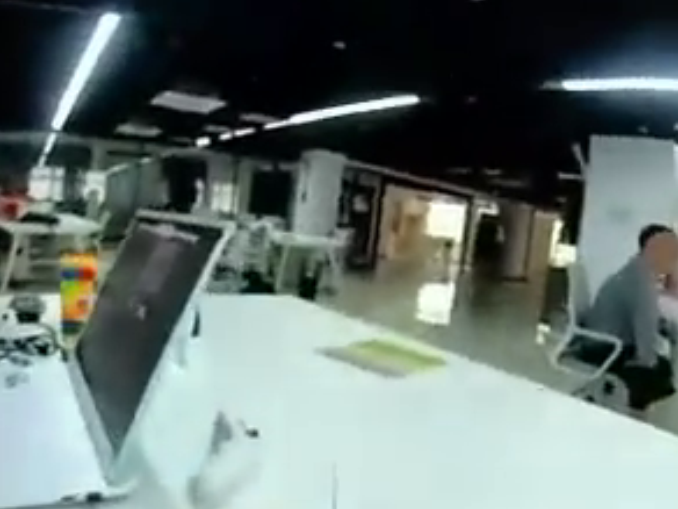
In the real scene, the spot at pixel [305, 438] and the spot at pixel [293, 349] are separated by 38.3 cm, point to point.
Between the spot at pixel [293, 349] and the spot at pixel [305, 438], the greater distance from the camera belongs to the spot at pixel [293, 349].
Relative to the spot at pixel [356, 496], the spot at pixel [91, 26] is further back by 312.2 cm.
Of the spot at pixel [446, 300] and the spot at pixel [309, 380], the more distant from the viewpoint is the spot at pixel [446, 300].
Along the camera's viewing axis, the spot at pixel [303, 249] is 485.2 cm out.
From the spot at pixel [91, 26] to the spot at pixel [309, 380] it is 412.7 cm.
